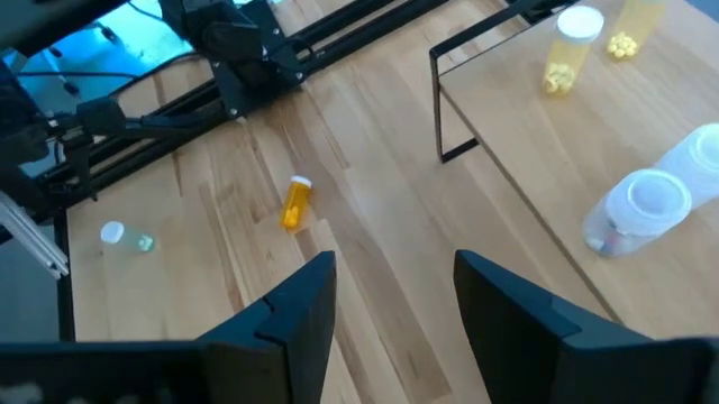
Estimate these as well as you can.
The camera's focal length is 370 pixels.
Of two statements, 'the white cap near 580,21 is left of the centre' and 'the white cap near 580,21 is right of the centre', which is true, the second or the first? the second
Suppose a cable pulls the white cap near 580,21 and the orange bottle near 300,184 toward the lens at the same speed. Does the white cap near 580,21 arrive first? yes
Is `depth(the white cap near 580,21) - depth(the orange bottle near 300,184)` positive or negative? negative
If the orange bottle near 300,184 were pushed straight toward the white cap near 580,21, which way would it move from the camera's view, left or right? right
